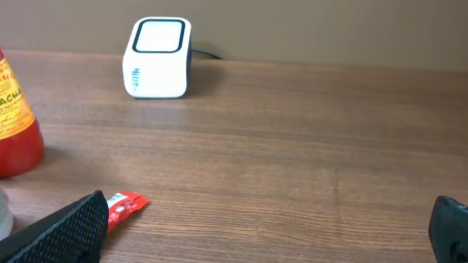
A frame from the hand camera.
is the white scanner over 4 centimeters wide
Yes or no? Yes.
